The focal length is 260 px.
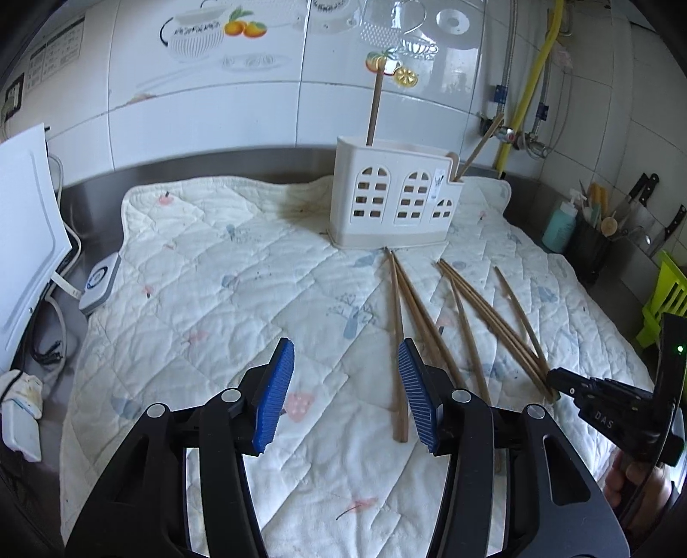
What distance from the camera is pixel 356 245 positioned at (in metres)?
0.365

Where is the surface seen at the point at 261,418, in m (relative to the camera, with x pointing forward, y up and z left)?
(0.066, -0.041, 0.025)

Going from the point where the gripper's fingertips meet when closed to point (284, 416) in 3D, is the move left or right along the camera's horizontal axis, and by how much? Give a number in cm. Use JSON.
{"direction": "left", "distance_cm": 4.5}

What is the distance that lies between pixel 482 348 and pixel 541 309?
15.2 cm

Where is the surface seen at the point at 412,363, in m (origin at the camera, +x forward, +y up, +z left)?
(0.095, -0.033, -0.026)

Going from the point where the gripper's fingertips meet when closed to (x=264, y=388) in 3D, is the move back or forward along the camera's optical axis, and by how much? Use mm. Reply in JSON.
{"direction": "back", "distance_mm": 50}

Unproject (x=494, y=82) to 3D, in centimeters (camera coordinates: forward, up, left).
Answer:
(37.4, 40.8, -31.1)

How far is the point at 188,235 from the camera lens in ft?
1.137

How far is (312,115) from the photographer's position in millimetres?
363

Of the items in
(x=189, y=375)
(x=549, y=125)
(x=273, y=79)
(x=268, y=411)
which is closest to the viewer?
(x=268, y=411)

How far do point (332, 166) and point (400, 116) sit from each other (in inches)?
6.18

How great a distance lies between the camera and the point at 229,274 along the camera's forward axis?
29.2cm

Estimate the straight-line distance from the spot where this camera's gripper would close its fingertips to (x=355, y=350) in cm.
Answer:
10.7

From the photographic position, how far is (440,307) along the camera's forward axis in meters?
0.290

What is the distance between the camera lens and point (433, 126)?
424 millimetres

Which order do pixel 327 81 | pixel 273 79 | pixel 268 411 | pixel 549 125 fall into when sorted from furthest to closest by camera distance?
pixel 549 125
pixel 327 81
pixel 273 79
pixel 268 411

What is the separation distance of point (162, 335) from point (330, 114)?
390 millimetres

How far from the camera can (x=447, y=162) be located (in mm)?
314

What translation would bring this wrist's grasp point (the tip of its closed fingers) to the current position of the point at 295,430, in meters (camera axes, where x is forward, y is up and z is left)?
(0.036, -0.076, 0.037)

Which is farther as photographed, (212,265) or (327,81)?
(327,81)

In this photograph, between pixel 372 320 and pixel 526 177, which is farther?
pixel 526 177

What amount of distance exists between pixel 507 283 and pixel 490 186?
0.912 ft

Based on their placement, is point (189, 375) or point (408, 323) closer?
point (189, 375)

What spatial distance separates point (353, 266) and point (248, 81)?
1.055ft

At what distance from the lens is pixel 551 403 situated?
188mm

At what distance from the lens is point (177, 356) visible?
196 mm

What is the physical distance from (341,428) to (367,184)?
0.872ft
